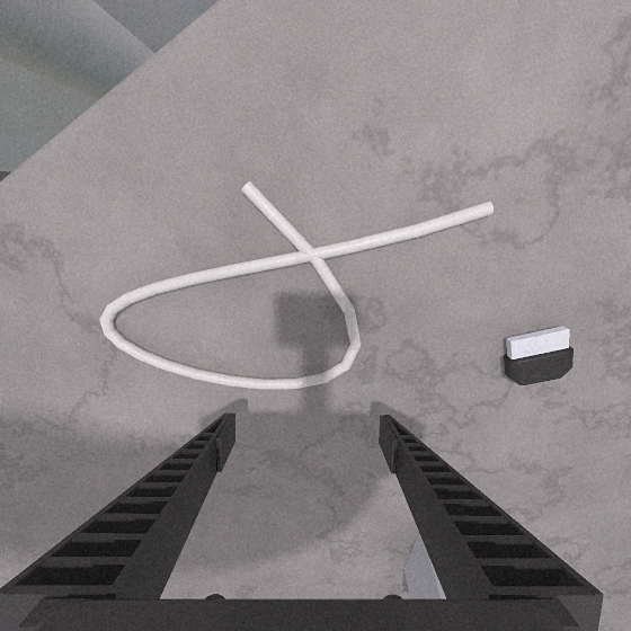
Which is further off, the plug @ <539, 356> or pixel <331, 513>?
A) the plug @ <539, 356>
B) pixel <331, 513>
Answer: B
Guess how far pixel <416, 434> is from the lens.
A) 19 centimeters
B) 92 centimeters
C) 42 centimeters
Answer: A
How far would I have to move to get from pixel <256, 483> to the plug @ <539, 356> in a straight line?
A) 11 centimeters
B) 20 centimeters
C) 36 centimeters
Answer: B
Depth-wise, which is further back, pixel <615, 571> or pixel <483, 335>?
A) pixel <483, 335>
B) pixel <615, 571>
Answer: B
